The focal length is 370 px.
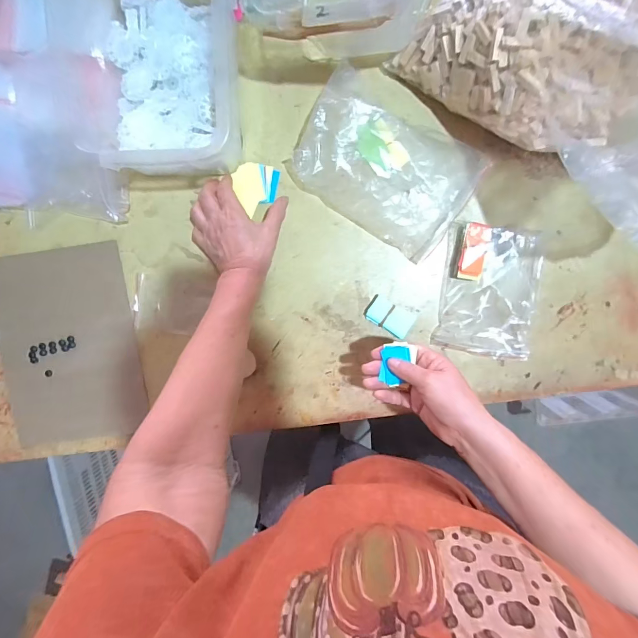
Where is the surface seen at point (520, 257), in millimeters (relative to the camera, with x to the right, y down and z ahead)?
(259, -79, 471)

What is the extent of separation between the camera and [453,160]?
0.47 metres

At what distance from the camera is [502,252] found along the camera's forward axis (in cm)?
47.6

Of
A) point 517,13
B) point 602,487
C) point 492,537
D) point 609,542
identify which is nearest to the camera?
point 492,537

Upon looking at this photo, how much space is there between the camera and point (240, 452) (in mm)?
1348

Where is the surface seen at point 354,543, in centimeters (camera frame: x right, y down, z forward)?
(2.6, 16.4, 26.8)

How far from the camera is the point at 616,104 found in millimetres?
413

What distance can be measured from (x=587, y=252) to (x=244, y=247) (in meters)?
0.45

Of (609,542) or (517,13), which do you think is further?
(517,13)

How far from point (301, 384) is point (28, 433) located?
16.74 inches

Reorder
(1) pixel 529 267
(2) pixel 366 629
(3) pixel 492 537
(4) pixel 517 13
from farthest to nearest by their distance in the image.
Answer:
(1) pixel 529 267 > (4) pixel 517 13 > (3) pixel 492 537 > (2) pixel 366 629

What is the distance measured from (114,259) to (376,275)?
14.68 inches

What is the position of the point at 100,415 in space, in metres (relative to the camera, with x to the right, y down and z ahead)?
(-0.328, 0.145, 0.548)

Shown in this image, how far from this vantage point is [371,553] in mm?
259

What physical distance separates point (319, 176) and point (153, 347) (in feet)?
1.10

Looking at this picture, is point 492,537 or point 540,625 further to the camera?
point 492,537

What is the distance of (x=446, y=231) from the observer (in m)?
0.49

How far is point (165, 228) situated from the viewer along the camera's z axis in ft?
1.68

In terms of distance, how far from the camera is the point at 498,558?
254 millimetres

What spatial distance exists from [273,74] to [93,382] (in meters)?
0.50

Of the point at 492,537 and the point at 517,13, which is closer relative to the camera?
the point at 492,537

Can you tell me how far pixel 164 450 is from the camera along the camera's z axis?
0.947 ft

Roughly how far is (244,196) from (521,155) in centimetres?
36.5
